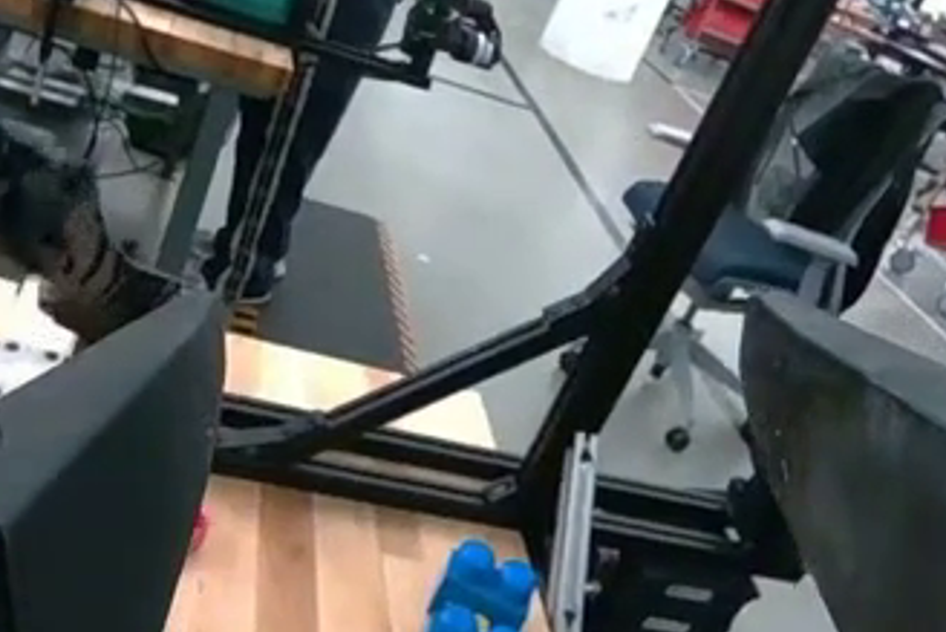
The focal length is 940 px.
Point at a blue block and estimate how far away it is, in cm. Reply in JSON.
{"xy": [488, 587], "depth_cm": 63.7}
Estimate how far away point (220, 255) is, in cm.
226.0
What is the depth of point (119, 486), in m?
0.075
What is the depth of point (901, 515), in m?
0.078
